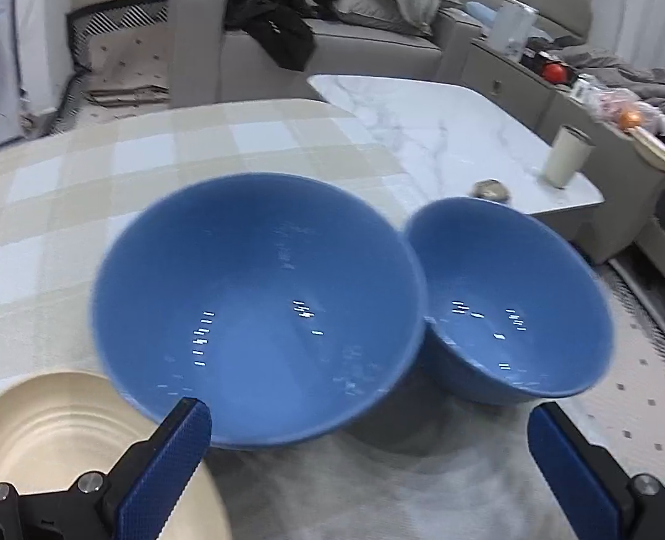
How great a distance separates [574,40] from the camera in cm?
202.7

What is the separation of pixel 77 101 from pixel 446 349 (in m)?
2.358

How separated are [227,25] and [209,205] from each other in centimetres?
155.3

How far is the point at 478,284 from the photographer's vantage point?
1.291 ft

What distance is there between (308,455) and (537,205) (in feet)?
2.834

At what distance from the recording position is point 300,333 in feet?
0.999

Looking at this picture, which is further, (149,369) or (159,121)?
(159,121)

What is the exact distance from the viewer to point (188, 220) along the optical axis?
0.288m

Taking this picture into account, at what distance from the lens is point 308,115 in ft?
2.101

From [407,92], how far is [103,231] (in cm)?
108.0

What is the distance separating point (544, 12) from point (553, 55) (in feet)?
6.367

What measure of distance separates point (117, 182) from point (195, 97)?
1.389 m

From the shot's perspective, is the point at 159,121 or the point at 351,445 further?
the point at 159,121

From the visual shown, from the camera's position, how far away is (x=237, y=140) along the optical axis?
0.544 m

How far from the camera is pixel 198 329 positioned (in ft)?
0.928

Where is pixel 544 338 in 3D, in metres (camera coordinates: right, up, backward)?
(0.210, -0.066, -0.331)

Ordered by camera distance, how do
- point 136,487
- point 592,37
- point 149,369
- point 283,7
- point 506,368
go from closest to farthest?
point 136,487
point 149,369
point 506,368
point 283,7
point 592,37

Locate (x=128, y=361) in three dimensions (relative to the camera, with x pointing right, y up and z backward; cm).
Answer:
(-12.5, -5.3, -20.2)

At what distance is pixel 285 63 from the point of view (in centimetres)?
152.6

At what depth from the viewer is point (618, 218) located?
1.182 metres

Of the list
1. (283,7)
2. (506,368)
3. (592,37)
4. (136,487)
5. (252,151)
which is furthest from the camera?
(592,37)

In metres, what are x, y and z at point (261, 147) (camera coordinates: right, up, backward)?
(-0.107, 0.183, -0.541)

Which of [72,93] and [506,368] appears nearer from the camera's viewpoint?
[506,368]
